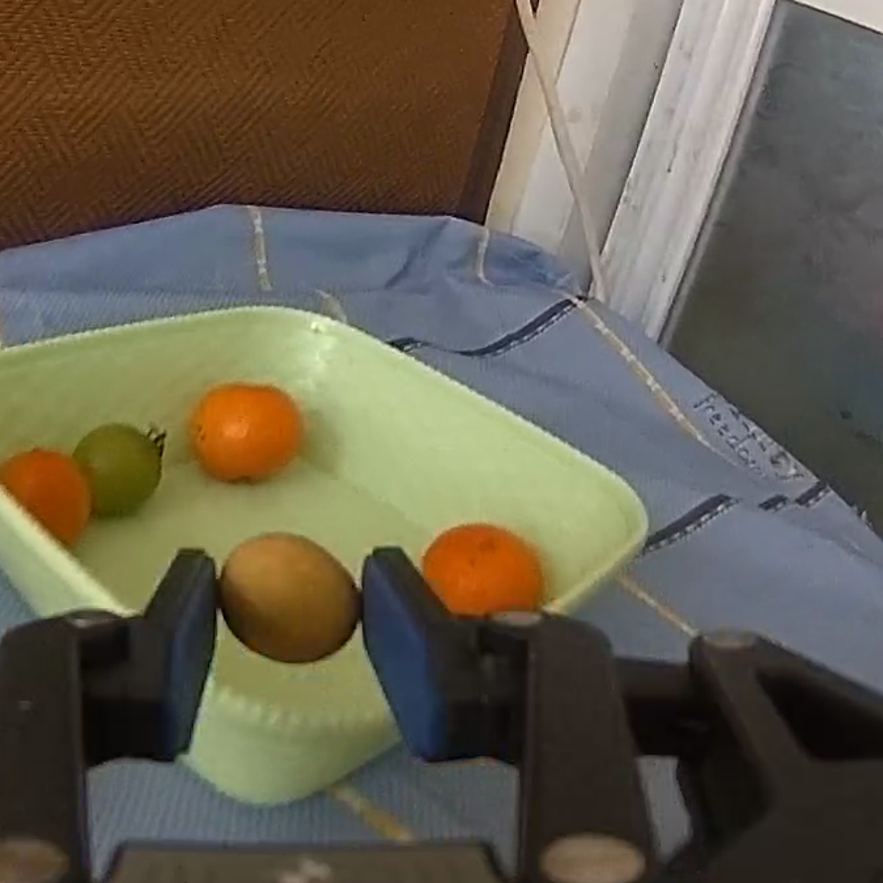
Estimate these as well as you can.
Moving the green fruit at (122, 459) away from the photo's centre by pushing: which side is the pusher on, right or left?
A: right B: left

A

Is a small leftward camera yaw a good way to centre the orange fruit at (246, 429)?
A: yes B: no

A

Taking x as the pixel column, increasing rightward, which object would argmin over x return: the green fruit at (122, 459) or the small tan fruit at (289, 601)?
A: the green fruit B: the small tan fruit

A

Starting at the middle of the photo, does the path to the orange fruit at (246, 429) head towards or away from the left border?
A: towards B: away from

A

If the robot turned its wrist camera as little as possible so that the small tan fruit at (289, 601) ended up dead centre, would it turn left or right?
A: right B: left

B

